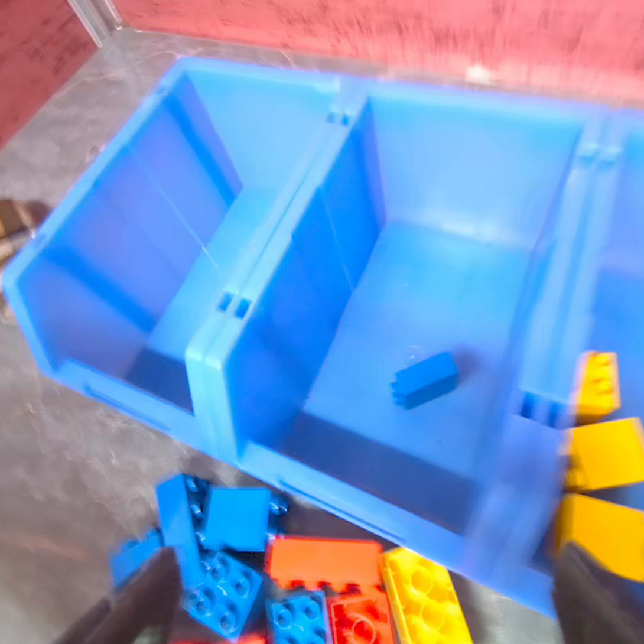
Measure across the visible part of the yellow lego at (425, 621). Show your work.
Physical size ≈ 3.5 cm
Edge pixels: (399, 630), (461, 611)
Apparent size = √((461 − 399)² + (630 − 611)²) = 65 px
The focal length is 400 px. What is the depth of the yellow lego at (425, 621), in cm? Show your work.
Distance from the camera = focal length × physical size / apparent size = 400 × 3.5 / 65 = 21.5 cm
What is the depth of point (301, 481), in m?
0.221
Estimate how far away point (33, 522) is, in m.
0.292
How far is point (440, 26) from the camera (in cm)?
42.5
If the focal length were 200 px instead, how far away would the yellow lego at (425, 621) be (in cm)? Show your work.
Distance from the camera = focal length × physical size / apparent size = 200 × 3.5 / 65 = 10.8 cm
